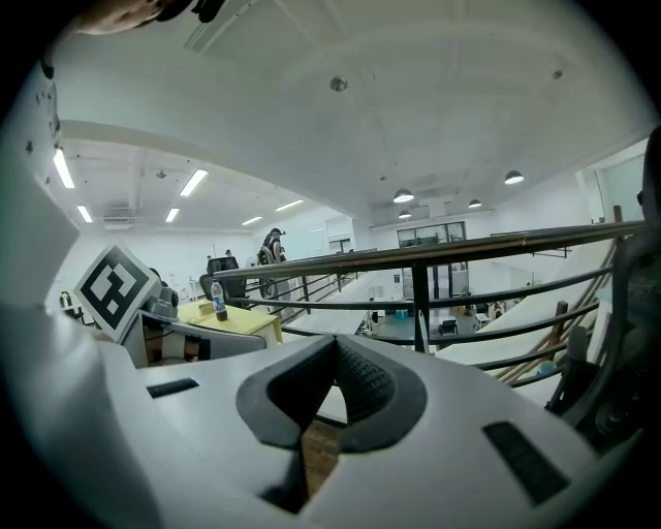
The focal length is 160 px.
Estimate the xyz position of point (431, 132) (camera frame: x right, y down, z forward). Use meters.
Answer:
(2.107, -2.743, 2.476)

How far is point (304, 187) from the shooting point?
98.65 inches

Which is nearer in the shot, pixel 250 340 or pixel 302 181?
pixel 250 340

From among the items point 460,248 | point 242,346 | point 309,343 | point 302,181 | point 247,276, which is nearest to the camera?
point 309,343

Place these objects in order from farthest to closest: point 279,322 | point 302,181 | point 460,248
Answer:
point 302,181 > point 279,322 > point 460,248

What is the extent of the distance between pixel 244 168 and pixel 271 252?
1.341 meters

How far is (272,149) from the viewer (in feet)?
5.863

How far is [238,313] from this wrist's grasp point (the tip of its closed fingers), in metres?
0.994

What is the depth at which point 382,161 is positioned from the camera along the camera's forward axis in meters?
3.494

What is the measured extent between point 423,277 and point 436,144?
13.492 ft

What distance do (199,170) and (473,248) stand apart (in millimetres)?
3762

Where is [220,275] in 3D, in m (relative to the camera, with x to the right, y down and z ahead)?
(-0.990, 0.141, 1.177)

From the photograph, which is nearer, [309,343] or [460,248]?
[309,343]

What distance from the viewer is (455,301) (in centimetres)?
51.8

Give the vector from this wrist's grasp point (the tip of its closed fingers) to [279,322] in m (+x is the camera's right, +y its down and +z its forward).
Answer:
(-0.287, 0.290, 0.670)

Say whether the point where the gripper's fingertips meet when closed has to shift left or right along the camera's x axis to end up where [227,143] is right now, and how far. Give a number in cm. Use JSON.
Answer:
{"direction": "left", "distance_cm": 116.1}

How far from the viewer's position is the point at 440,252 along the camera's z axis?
515mm

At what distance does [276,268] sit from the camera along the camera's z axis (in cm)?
86.7

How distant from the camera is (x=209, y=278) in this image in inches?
52.57

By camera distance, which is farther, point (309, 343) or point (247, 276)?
point (247, 276)

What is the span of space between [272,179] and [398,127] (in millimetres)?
2726

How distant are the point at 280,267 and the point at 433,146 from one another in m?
4.320

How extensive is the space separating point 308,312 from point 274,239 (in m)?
1.392

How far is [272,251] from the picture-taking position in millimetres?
2509

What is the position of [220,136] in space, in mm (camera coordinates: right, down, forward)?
(-1213, -1309, 1178)

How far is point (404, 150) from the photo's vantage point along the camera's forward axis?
10.104 feet

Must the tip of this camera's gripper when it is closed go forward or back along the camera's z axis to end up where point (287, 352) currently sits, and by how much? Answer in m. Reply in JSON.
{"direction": "back", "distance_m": 0.030}
